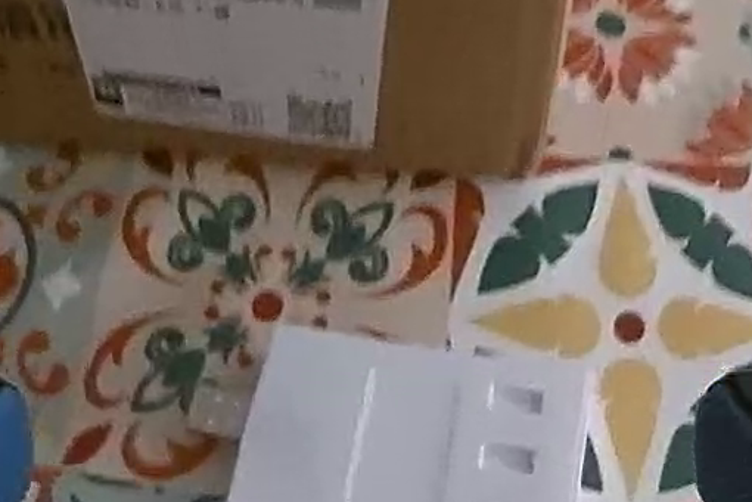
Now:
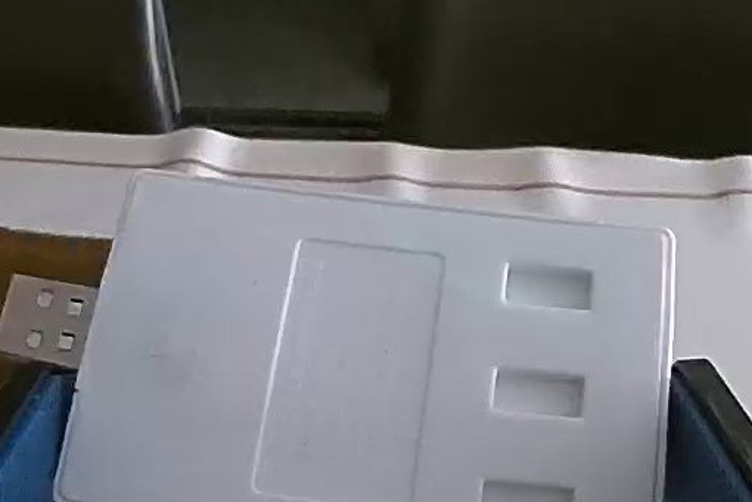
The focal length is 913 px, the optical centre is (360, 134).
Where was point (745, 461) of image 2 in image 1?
on the gripper
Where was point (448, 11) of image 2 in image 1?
out of view
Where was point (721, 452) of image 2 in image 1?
on the gripper
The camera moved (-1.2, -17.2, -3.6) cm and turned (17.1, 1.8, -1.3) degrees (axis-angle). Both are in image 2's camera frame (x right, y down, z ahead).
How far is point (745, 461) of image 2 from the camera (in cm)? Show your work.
Same point in image 1: it moves with the camera, so can't triangulate
Depth: about 8.6 cm
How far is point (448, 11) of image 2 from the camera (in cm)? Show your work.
Same point in image 1: out of view, so can't triangulate
Depth: about 73.1 cm
